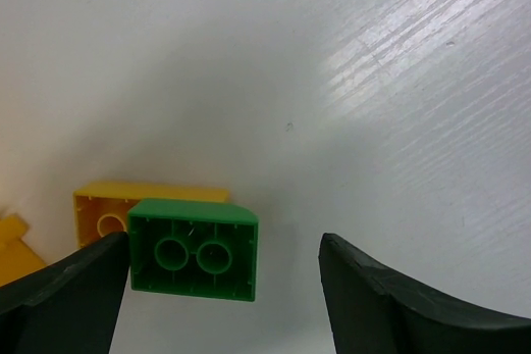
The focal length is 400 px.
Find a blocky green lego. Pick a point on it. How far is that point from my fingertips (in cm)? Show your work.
Where the fingertips would meet: pixel (222, 240), depth ≈ 14.9 cm
Blocky green lego: pixel (193, 247), depth ≈ 14.3 cm
Ahead = object depth - fingertip depth = 14.3 - 14.9 = -0.6 cm
Right of the fingertips ≈ -1.0 cm
Down from the fingertips ≈ 0.2 cm
Distance = √(ahead² + right² + down²) = √((-0.6)² + (-1.0)² + 0.2²) = 1.2 cm
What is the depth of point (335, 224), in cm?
17.5
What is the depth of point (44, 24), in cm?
16.9
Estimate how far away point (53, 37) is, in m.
0.170
